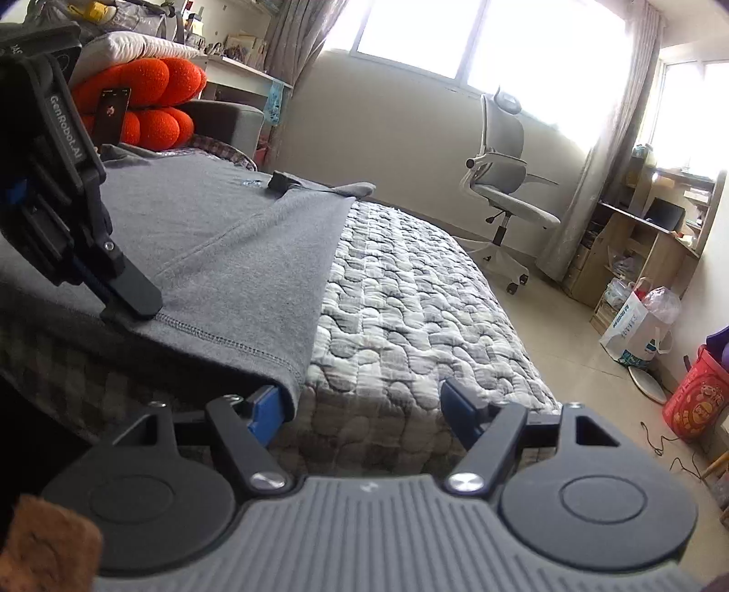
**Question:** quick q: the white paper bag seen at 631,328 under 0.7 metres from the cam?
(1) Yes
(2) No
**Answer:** 2

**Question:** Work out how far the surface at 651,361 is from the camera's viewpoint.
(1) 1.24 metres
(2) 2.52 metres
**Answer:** 1

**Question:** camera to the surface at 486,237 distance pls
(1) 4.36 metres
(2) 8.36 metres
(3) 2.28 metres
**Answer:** 3

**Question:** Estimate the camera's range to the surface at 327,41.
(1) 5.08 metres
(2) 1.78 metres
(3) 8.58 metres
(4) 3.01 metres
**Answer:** 2

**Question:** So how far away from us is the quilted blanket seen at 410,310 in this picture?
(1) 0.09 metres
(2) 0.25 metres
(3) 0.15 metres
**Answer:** 2

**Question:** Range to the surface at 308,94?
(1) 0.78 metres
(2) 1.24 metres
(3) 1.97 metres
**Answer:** 3

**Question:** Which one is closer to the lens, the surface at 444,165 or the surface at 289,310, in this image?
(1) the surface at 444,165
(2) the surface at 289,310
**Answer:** 2

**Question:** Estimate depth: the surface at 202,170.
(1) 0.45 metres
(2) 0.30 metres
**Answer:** 1

